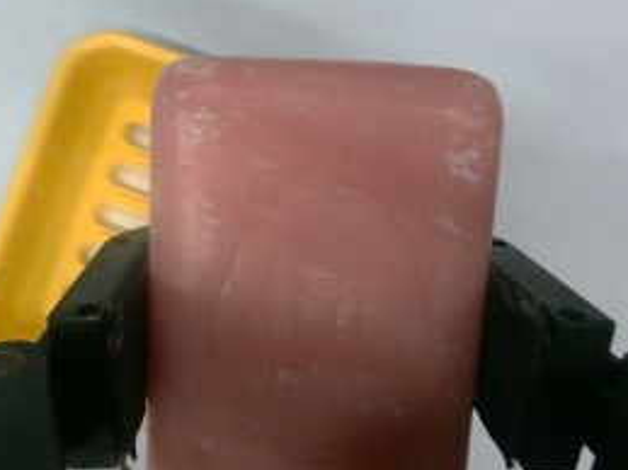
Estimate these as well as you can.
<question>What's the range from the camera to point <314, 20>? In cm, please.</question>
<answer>22.8 cm.</answer>
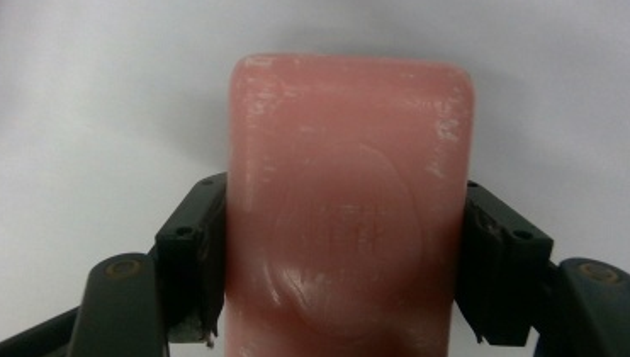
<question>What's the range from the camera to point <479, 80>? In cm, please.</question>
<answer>12.7 cm.</answer>
